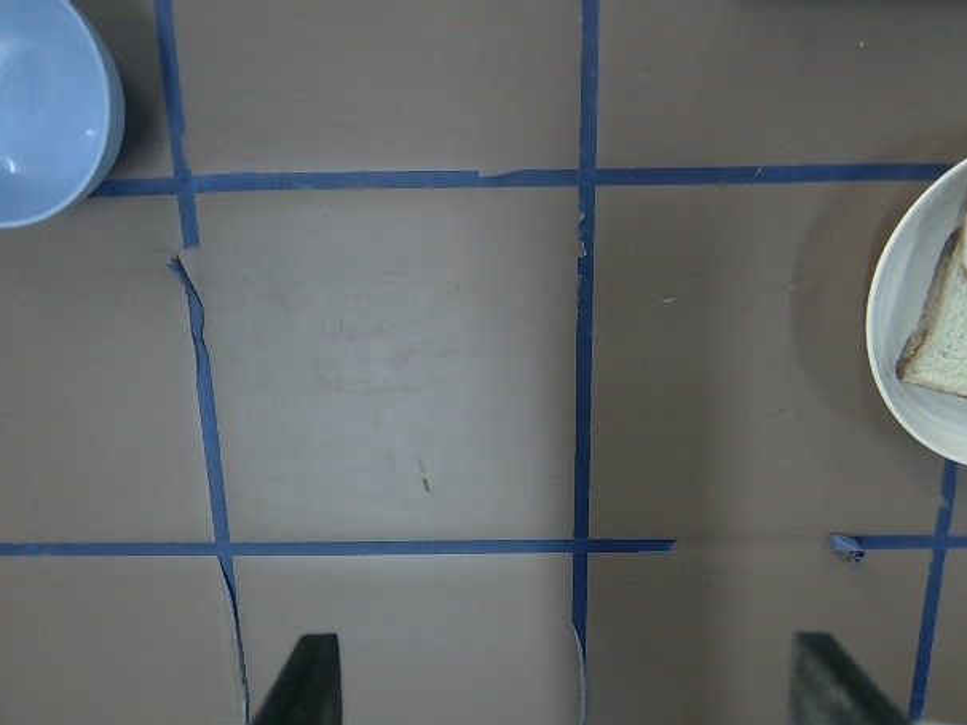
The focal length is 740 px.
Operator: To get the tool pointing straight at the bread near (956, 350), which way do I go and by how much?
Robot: 257 mm right, 47 mm up
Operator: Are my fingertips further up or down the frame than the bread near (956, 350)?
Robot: down
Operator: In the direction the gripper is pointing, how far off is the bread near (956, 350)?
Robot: 290 mm
